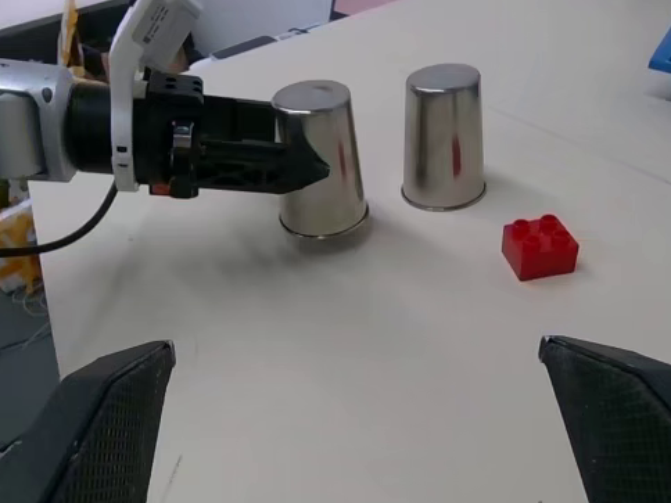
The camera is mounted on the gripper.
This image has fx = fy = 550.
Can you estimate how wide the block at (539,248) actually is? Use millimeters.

About 37 millimeters, judging by the image.

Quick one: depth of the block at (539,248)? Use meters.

About 0.288 meters from the camera.

